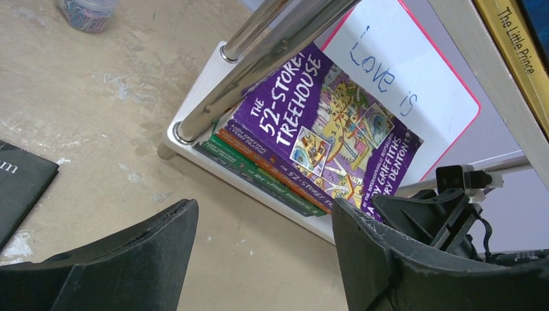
Input: To get the black Maugham book at x=27, y=171 sliding toward the floral book at x=309, y=126, which side of it do I hit, left or right, camera view?
Output: left
Input: If the robot grabbed at the view's centre and missed the black Maugham book at x=27, y=171, on which side of the black Maugham book at x=27, y=171 did that attempt land, right or left?
Output: right
